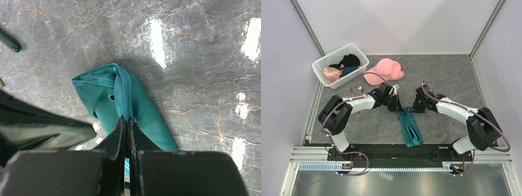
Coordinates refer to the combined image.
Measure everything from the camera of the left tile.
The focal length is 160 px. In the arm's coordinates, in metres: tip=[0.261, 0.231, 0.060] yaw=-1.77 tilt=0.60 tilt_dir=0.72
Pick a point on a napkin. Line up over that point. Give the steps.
Napkin: at (140, 108)
Where the gripper would land: (144, 102)
Error right in the image ≈ -0.003 m
Error up in the image ≈ -0.008 m
Image right, in the arm's axes = (cos(yaw), sin(yaw)) = (cos(-1.77), sin(-1.77)) = (-0.198, -0.980)
Image up, in the arm's axes = (-sin(yaw), cos(yaw)) = (0.980, -0.198)
Move = error right × image right + error up × image up = -0.003 × (-0.198, -0.980) + (-0.008) × (0.980, -0.198) = (-0.007, 0.005) m
Target = tip + move = (0.261, 0.231) + (-0.007, 0.005) = (0.254, 0.236) m
Length of the move = √((-0.007)² + 0.005²) = 0.009 m
Lined up to begin with (within 0.02 m)? 0.009 < 0.02, so yes
